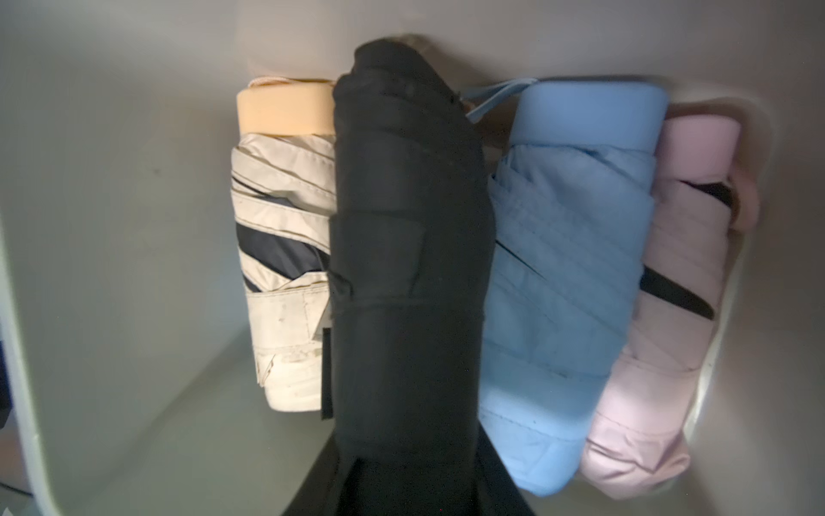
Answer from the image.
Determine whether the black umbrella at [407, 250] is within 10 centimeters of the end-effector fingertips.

yes

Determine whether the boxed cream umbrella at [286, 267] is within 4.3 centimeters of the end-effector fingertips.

no

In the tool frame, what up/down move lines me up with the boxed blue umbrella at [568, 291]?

up by 2.7 centimeters

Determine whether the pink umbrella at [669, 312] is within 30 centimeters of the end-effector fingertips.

yes

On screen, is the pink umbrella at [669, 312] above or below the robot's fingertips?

above

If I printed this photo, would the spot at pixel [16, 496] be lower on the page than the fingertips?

yes

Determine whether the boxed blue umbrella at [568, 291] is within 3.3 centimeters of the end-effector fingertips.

no

